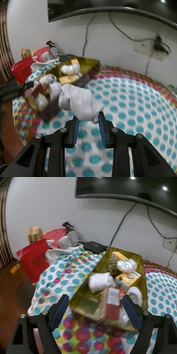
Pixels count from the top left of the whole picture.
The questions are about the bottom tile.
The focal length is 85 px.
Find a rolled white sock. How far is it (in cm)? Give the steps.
Location: (101, 281)
Edge pixels: (88, 284), (113, 278)
Span in the image = sqrt((113 - 88)^2 + (284 - 278)^2) = 26 px
Physical span ≈ 6.4 cm
Depth = focal length * physical span / span in the image = 85 * 6.4 / 26 = 20.9 cm
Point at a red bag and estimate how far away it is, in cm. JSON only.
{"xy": [33, 259], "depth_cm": 28.1}
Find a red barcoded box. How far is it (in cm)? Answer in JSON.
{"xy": [112, 304], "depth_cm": 12.8}
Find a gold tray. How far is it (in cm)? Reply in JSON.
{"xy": [140, 267], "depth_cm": 30.9}
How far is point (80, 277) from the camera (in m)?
0.285
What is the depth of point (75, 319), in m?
0.168
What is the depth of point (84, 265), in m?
0.342
